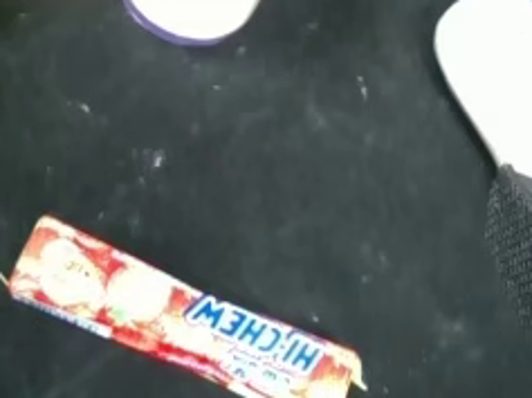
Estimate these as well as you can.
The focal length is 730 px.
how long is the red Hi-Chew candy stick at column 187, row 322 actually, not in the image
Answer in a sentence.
I'd put the red Hi-Chew candy stick at column 187, row 322 at 125 millimeters.
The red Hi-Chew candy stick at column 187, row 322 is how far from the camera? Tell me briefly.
About 252 millimeters from the camera.
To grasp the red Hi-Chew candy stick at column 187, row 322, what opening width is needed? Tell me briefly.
Just about 26 millimeters.
